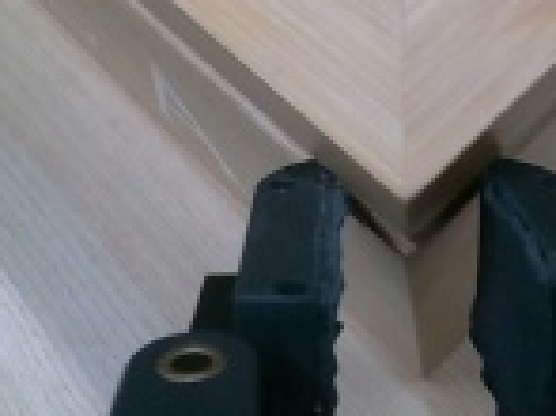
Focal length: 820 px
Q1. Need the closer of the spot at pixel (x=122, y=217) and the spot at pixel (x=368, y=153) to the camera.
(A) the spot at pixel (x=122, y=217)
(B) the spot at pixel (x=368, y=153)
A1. (B)

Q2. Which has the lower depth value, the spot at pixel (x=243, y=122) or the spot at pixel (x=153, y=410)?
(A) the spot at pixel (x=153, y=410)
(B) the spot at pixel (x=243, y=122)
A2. (A)

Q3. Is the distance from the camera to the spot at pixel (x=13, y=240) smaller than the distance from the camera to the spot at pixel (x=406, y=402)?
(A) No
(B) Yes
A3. (A)

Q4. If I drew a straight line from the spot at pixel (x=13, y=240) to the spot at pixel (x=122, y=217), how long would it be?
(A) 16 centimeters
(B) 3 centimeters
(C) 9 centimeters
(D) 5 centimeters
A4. (B)

